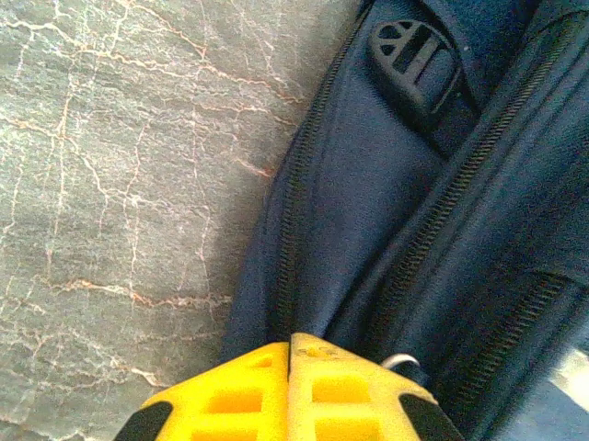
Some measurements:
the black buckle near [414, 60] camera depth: 5.7in
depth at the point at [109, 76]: 4.4in
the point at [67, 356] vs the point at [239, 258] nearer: the point at [67, 356]
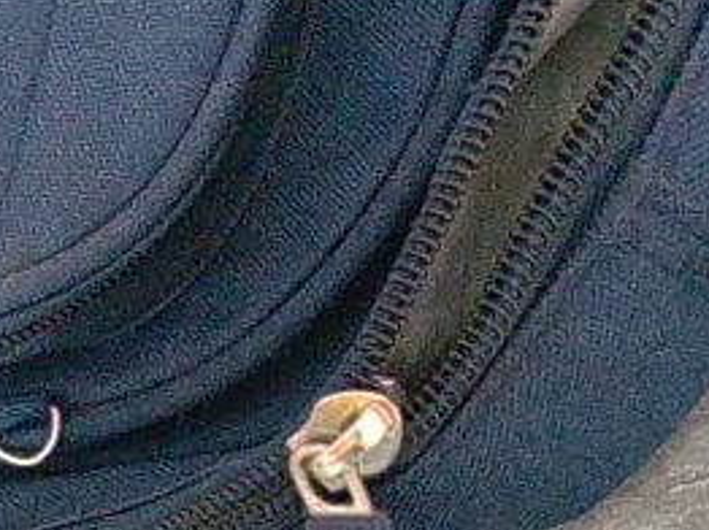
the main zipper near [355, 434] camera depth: 4.7in
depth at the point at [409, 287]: 4.9in
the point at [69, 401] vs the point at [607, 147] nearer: the point at [607, 147]
